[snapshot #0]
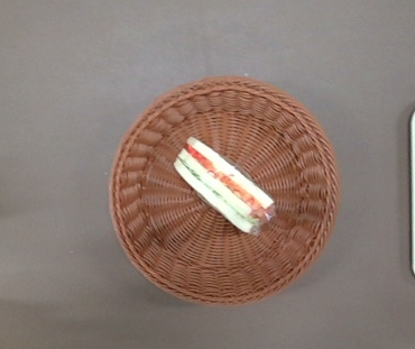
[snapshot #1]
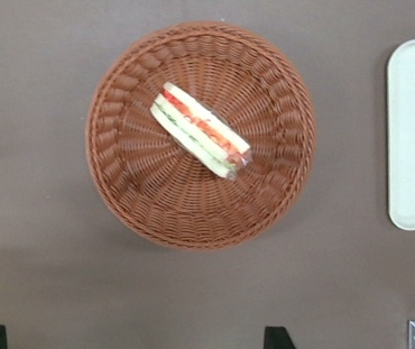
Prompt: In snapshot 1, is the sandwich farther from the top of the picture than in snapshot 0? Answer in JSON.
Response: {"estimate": "no"}

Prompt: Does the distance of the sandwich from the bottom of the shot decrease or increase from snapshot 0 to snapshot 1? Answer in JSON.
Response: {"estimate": "increase"}

